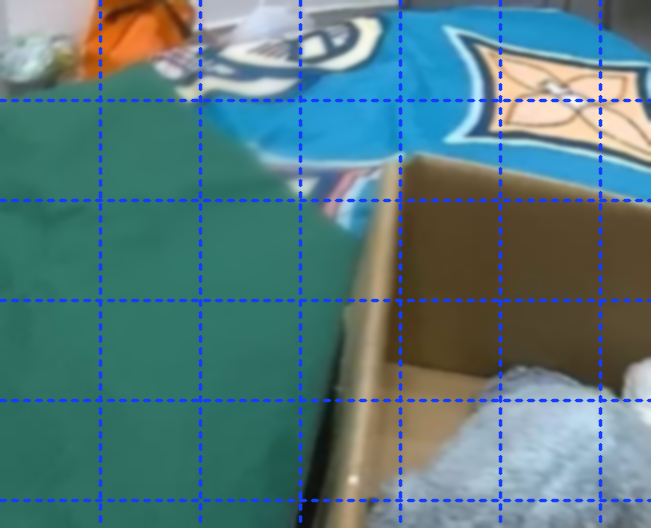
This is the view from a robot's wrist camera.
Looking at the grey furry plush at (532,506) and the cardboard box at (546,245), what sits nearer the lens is the grey furry plush.
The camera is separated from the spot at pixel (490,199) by 24 centimeters.
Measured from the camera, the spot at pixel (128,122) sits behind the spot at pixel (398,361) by 17 centimeters.
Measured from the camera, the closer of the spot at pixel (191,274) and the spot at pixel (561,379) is the spot at pixel (561,379).
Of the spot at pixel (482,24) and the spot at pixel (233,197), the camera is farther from the spot at pixel (482,24).
